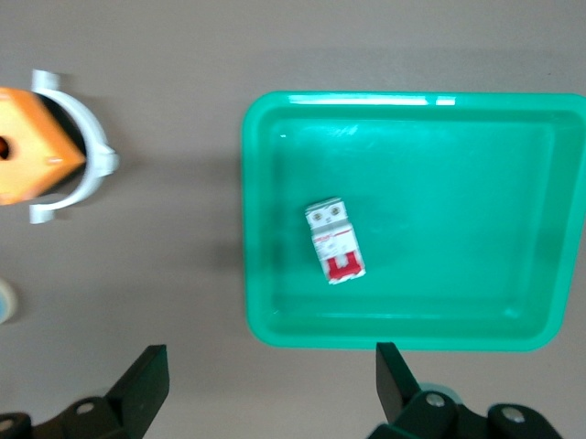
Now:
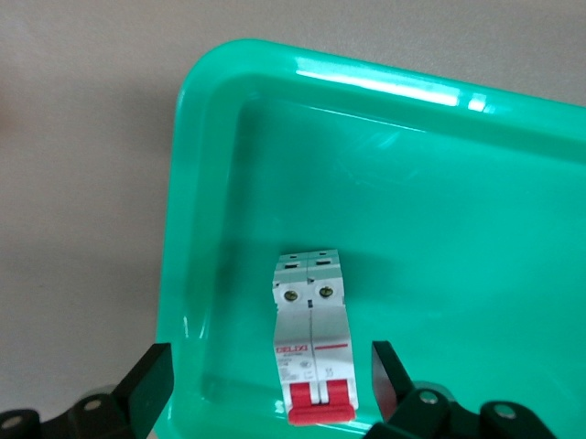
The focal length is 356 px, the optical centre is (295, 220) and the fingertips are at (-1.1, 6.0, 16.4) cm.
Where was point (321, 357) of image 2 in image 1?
[339, 239]
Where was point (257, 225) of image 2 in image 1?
[292, 191]
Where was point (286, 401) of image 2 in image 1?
[325, 270]
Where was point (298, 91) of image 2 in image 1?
[300, 112]
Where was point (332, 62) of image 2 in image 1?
[315, 94]
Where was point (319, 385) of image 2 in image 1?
[340, 257]
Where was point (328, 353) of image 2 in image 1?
[341, 236]
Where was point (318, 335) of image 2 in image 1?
[334, 229]
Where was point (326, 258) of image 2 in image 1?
[333, 199]
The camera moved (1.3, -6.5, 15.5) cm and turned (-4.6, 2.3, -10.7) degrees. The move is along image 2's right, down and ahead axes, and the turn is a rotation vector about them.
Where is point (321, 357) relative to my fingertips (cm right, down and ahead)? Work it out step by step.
Match in image 1: (339, 239)
Lens distortion: small
Corrected for the turn = (339, 239) rotated by (4.6, -2.3, 10.7) degrees = (323, 217)
Parallax in y = 217 − 357 = -140 px
Pixels from centre = 217 − 220 = -3 px
Depth = (focal length × move down − pixels from centre × move ahead) ÷ parallax = (356 × (-6.5) − (-3) × 15.5) ÷ (-140) = (-2314 − (-46.5)) ÷ (-140) = -2267.5 ÷ (-140) = 16.2 cm
Right of the camera = (x − centre x) × depth ÷ focal length = (321 − 295) × 16.2 ÷ 356 = 1.2 cm
Down from the camera = (y − centre y) × depth ÷ focal length = (357 − 220) × 16.2 ÷ 356 = 6.2 cm
From the fingertips = (right, down, depth) − fingertips = (1.2, 6.2, 16.2) − (-1.1, 6.0, 16.4) = (2.3, 0.2, -0.2) cm
Would closing now pinch that exact spot? maybe
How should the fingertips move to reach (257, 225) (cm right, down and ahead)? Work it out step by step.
Match in image 1: (292, 191)
Lens distortion: small
Corrected for the turn = (292, 191) rotated by (4.6, -2.3, 10.7) degrees = (286, 161)
Parallax in y = 161 − 225 = -64 px
Pixels from centre = 161 − 220 = -59 px
Depth = (focal length × move down − pixels from centre × move ahead) ÷ parallax = (356 × (-6.5) − (-59) × 15.5) ÷ (-64) = (-2314 − (-914.5)) ÷ (-64) = -1399.5 ÷ (-64) = 21.9 cm
Right of the camera = (x − centre x) × depth ÷ focal length = (257 − 295) × 21.9 ÷ 356 = -2.3 cm
Down from the camera = (y − centre y) × depth ÷ focal length = (225 − 220) × 21.9 ÷ 356 = 0.3 cm
From the fingertips = (right, down, depth) − fingertips = (-2.3, 0.3, 21.9) − (-1.1, 6.0, 16.4) = (-1.2, -5.7, 5.5) cm
Would closing now pinch that exact spot? no
